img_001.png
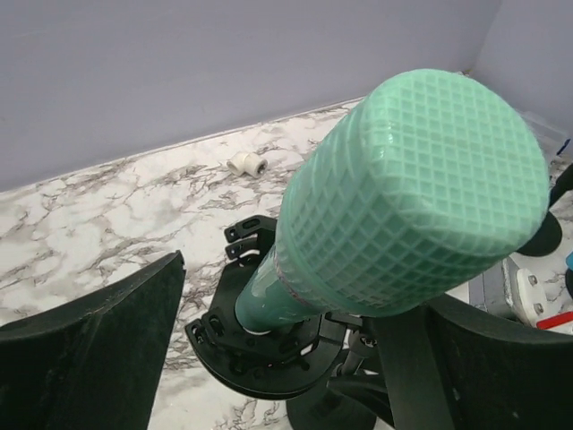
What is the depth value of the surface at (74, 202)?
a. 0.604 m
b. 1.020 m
a. 0.604 m
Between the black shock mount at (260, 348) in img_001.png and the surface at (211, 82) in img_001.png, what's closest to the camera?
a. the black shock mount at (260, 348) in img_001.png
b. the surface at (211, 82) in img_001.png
a. the black shock mount at (260, 348) in img_001.png
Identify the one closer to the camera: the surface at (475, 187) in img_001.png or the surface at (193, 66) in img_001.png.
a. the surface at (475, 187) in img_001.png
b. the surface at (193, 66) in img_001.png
a. the surface at (475, 187) in img_001.png
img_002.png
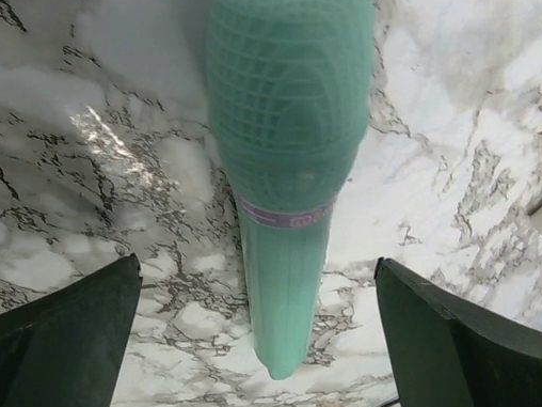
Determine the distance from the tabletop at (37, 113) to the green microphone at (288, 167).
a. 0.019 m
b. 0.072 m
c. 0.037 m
b. 0.072 m
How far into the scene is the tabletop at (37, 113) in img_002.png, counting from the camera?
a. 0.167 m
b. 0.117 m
b. 0.117 m
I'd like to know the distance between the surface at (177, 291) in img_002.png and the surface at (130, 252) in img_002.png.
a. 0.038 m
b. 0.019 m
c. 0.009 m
a. 0.038 m
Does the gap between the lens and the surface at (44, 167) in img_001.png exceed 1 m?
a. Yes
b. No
b. No
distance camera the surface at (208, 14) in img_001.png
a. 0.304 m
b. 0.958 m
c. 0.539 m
c. 0.539 m
